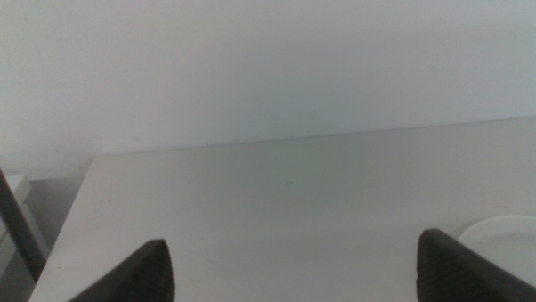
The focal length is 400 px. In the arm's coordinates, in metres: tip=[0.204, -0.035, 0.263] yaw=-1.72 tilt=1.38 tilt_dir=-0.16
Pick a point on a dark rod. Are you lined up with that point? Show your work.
Dark rod: pixel (34, 258)
Going straight down, the gripper lands: below the image
Offset right in the image ~ -0.274 m
Offset up in the image ~ 0.239 m
Image right, in the arm's axes = (cos(yaw), sin(yaw)) = (cos(-1.72), sin(-1.72)) = (-0.149, -0.989)
Image up, in the arm's axes = (-sin(yaw), cos(yaw)) = (0.989, -0.149)
Move = offset right * image right + offset up * image up = -0.274 * (-0.149, -0.989) + 0.239 * (0.989, -0.149) = (0.277, 0.235) m
Goal = tip + move = (0.204, -0.035) + (0.277, 0.235) = (0.481, 0.200) m
Length of the move = sqrt(0.277**2 + 0.235**2) = 0.363 m
Lined up (within 0.02 m)? 0.363 >= 0.02, so no
